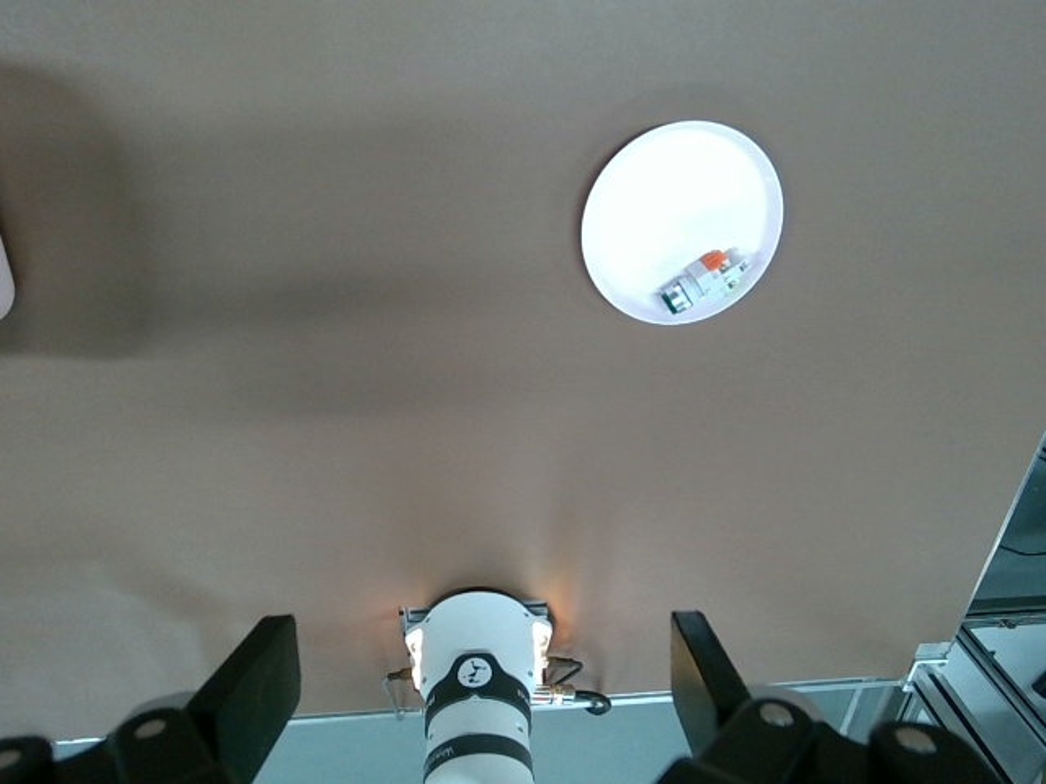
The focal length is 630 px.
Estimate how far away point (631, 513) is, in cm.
74.6
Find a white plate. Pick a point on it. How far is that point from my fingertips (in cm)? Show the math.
Where the fingertips would meet: at (484, 624), depth ≈ 16.4 cm
White plate: at (692, 188), depth ≈ 56.8 cm
Ahead = object depth - fingertip depth = 56.8 - 16.4 = 40.4 cm
Right of the fingertips ≈ 16.0 cm
Down from the fingertips ≈ -24.5 cm
Straight-line distance = √(ahead² + right² + down²) = √(40.4² + 16.0² + (-24.5)²) = 49.9 cm
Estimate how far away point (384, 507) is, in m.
0.719
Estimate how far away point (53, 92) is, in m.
0.503
